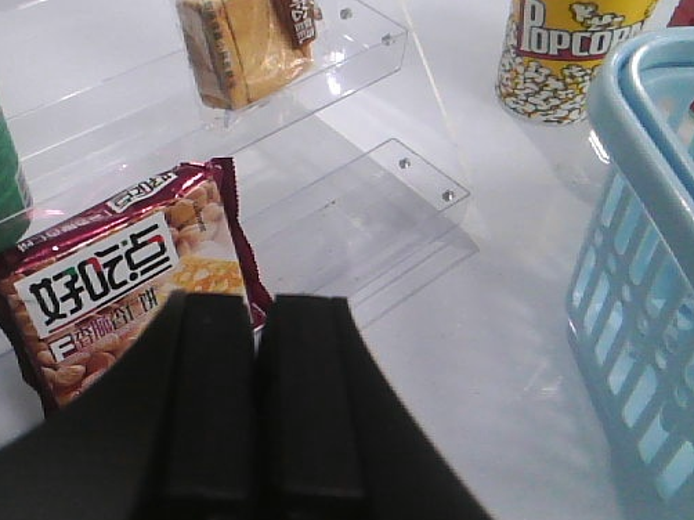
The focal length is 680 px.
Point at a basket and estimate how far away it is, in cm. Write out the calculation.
Location: (635, 292)
Endpoints: (633, 39), (633, 468)
Size in pixels = 468 − 39 = 429 px
Physical size ≈ 22.3 cm
Depth = focal length × physical size ÷ size in pixels = 680 × 22.3 ÷ 429 = 35.3 cm
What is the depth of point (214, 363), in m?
0.093
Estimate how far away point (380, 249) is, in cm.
48.9
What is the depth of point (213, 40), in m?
0.395
